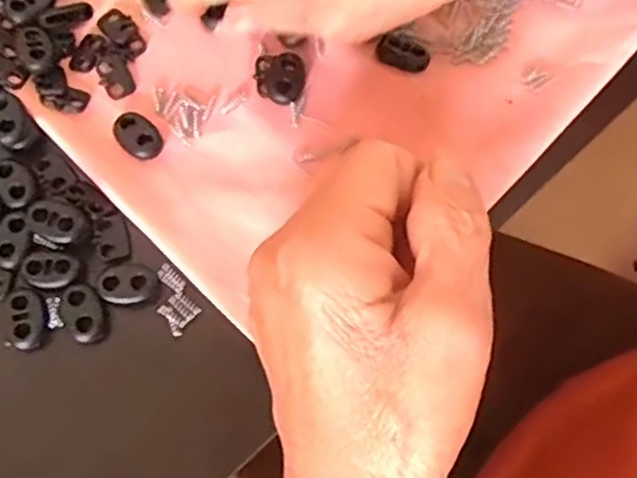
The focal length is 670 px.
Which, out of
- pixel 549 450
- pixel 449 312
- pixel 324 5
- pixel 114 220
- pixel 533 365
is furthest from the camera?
pixel 533 365

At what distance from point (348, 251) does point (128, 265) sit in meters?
0.105

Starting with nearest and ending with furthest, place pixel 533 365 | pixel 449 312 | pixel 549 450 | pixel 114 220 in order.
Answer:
pixel 449 312
pixel 114 220
pixel 549 450
pixel 533 365

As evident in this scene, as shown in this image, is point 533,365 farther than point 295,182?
Yes

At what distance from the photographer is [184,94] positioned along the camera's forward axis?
10.66 inches

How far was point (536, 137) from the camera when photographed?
0.271 metres

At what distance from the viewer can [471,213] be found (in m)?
0.184

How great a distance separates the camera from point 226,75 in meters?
0.276

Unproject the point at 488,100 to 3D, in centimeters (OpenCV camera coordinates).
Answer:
(6.9, -5.6, 27.5)

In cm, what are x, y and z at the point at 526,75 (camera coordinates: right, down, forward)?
(8.5, -6.7, 27.8)

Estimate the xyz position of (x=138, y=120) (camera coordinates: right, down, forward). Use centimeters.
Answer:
(-7.1, -4.6, 26.3)

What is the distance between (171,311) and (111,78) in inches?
3.94

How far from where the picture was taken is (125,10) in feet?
0.920

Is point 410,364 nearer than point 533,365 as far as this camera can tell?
Yes

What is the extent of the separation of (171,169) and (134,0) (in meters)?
0.078

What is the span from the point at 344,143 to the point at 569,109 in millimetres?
92

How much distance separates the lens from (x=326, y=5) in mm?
223

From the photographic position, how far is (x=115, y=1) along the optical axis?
28.1cm

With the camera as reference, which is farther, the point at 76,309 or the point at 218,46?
the point at 218,46

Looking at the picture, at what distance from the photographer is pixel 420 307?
0.173 m

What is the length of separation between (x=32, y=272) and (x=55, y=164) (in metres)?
0.044

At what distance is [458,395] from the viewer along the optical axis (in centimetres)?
17.5

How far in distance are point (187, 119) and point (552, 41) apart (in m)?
0.154
